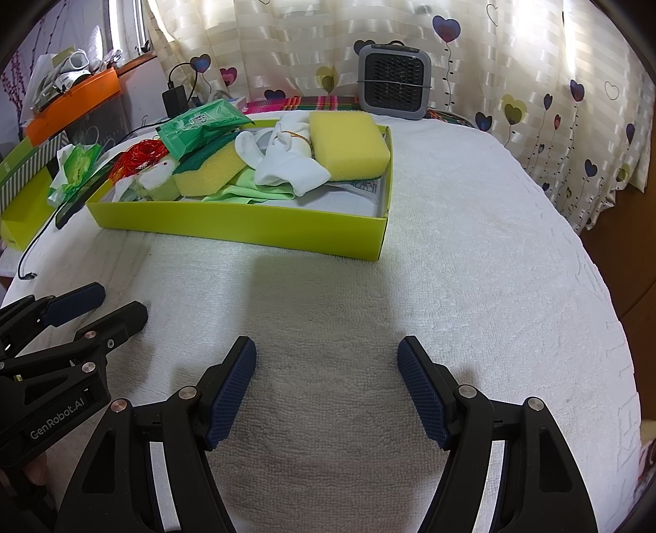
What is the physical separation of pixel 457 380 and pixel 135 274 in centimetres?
21.5

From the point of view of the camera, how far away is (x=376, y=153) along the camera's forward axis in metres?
0.16

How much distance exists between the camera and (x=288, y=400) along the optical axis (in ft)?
0.33

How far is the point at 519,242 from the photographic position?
0.17 metres

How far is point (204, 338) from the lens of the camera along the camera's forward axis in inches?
4.71

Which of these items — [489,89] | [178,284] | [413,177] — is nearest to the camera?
[178,284]

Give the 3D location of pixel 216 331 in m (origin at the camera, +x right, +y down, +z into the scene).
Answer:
(-0.059, 0.034, 0.123)

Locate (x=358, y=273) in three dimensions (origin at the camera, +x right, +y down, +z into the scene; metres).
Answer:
(0.017, 0.004, 0.146)

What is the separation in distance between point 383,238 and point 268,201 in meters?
0.09

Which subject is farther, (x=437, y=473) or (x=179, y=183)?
(x=179, y=183)

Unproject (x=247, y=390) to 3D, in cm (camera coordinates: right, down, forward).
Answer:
(-3.7, 5.7, 10.3)

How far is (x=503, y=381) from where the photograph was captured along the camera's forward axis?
0.326ft

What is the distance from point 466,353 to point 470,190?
16.6 centimetres

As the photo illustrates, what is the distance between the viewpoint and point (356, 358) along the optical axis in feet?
0.37

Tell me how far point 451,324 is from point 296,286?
0.289 feet

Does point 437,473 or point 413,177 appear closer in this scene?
point 437,473

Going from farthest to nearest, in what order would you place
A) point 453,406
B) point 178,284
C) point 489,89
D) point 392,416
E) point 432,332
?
point 489,89 → point 178,284 → point 432,332 → point 392,416 → point 453,406

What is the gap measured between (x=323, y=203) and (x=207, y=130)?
0.12 m

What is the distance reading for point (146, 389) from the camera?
0.10m

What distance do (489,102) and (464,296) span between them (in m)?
0.50

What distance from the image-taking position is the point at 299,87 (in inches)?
17.69

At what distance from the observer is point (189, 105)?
43.9 centimetres

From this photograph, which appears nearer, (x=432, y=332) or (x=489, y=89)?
(x=432, y=332)
